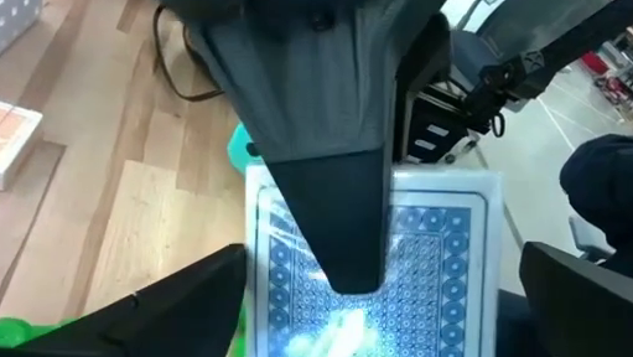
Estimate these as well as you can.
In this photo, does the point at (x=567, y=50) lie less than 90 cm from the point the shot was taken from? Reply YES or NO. YES
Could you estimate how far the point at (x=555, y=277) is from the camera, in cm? Depth: 8.7 cm.
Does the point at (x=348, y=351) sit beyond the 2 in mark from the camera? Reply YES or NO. YES
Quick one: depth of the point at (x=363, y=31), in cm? 8.1 cm, roughly.
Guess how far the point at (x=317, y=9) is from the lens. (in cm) It's 8.5 cm away.
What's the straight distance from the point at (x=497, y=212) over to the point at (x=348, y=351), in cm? Around 5.2 cm.
